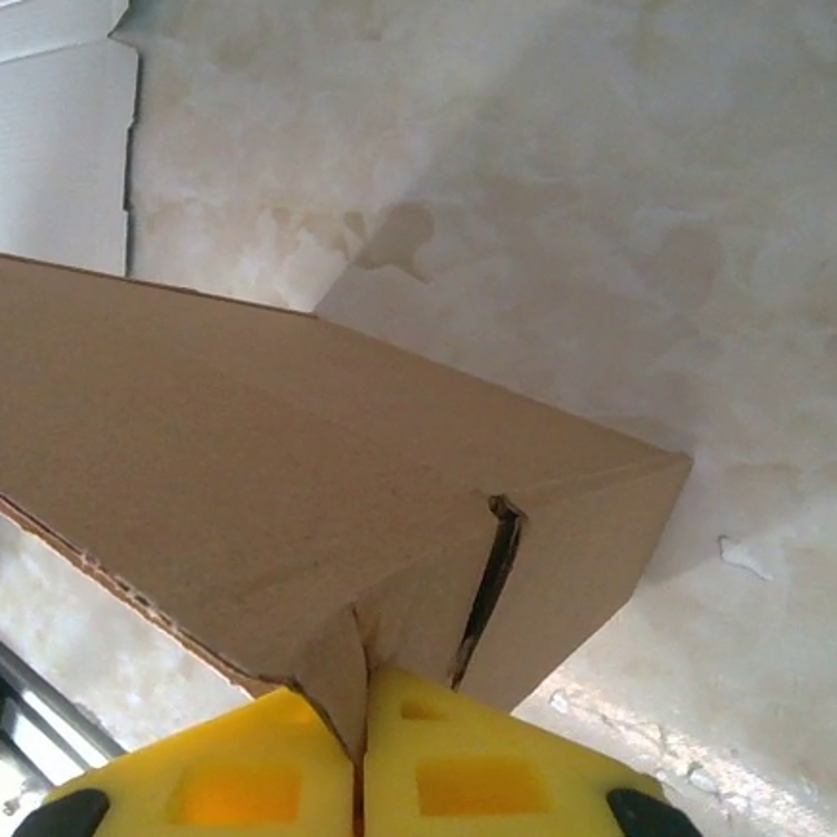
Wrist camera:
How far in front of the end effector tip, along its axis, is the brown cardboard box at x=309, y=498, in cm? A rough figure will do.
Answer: It's 2 centimetres.
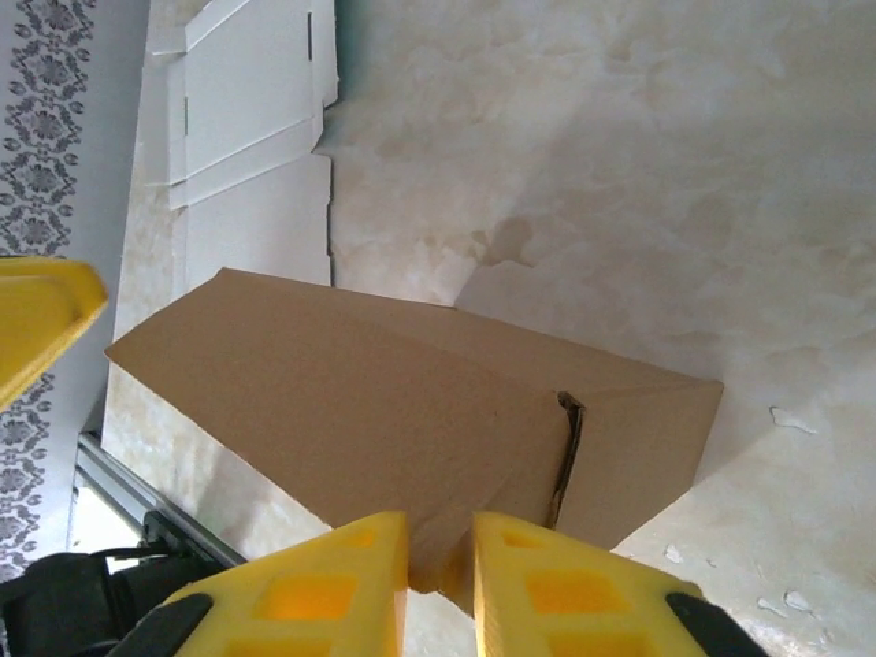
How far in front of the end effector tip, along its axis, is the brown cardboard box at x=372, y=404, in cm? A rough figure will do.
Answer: It's 5 centimetres.
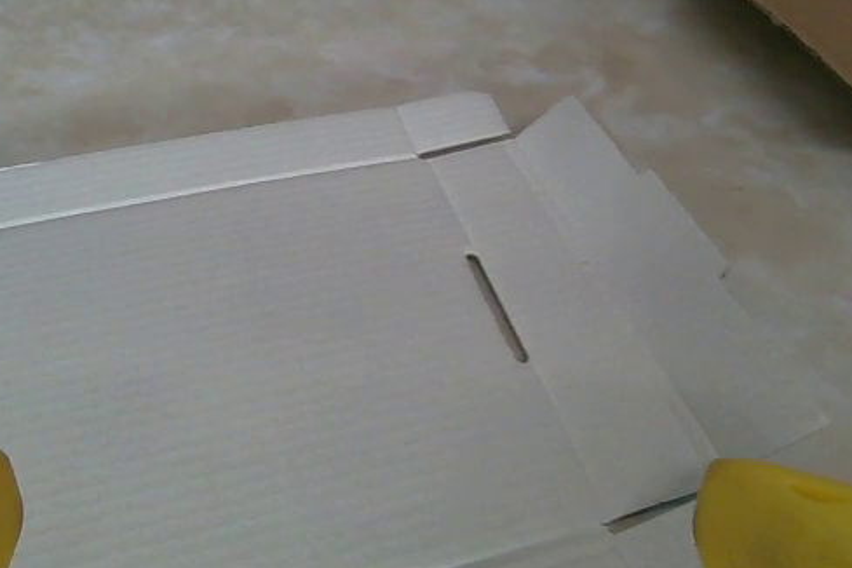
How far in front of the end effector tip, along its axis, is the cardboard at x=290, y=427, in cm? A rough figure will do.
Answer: It's 7 centimetres.
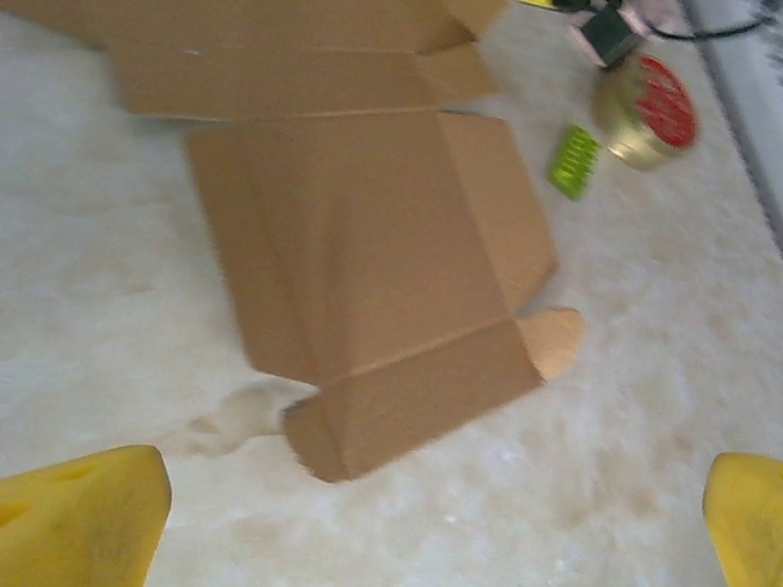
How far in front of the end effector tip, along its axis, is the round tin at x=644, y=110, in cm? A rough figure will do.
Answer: It's 40 centimetres.
